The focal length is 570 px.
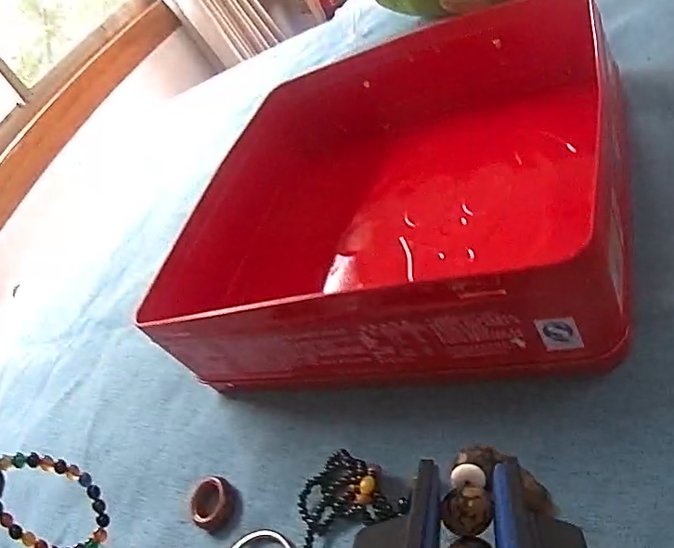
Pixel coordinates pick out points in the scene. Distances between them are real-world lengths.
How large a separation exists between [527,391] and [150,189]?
0.57 m

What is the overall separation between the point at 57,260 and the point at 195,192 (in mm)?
317

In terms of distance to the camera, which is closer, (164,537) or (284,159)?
(164,537)

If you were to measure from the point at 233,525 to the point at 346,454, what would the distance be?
3.13 inches

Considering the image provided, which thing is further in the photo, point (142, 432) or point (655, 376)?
point (142, 432)

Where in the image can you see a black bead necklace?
[341, 497]

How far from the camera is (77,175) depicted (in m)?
1.68

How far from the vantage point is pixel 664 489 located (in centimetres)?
16.7

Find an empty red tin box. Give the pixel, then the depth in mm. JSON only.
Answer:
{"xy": [429, 218], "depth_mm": 338}

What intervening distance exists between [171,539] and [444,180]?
27.0 cm

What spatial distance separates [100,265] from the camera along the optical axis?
61.9 cm

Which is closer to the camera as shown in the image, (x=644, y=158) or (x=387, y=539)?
(x=387, y=539)

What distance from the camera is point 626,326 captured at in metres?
0.20

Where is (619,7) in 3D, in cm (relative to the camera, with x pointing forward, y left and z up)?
(38.8, -21.5, 22.5)

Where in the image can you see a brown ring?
(213,502)

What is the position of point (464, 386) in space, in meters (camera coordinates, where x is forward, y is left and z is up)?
(0.246, -0.056, -0.050)

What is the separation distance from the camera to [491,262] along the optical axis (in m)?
0.29

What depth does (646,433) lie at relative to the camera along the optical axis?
0.18 meters

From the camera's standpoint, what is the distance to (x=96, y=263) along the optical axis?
2.078ft

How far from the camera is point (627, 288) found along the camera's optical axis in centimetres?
22.0
